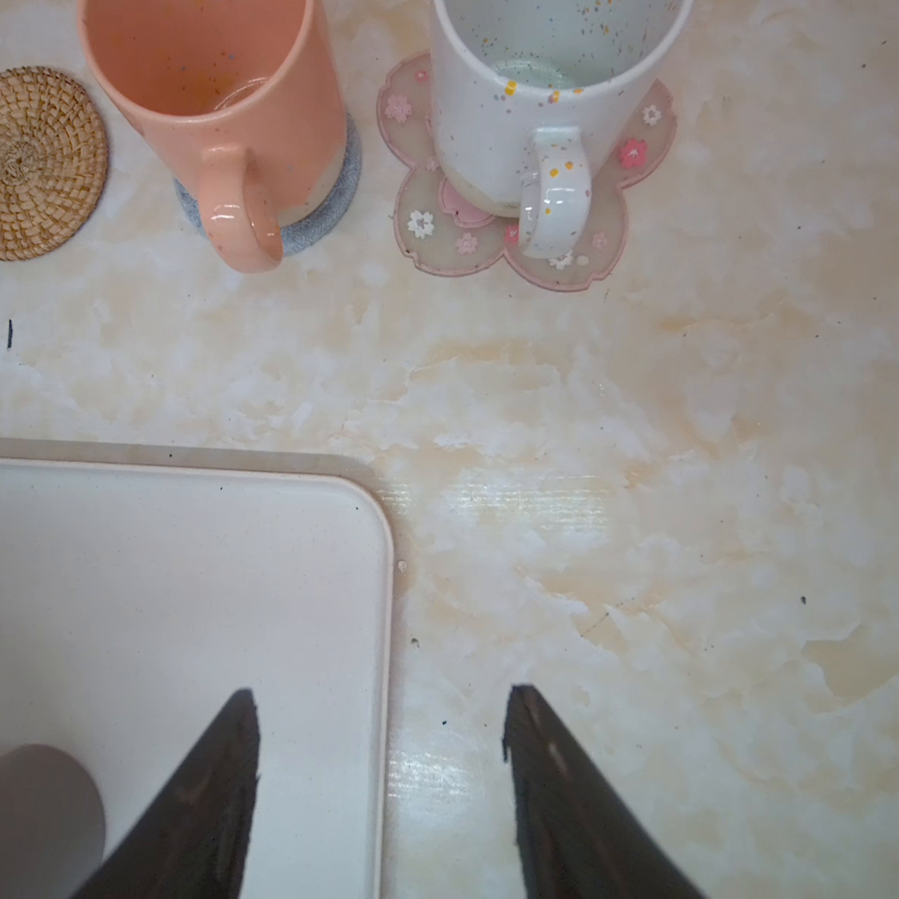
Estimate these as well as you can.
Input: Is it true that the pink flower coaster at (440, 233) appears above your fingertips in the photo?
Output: Yep
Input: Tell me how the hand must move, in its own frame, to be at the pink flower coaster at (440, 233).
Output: Right 3.5 centimeters, up 5.4 centimeters, forward 22.1 centimeters
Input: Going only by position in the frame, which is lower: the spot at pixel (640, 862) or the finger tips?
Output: The spot at pixel (640, 862)
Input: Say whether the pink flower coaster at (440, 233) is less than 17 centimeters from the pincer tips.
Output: Nope
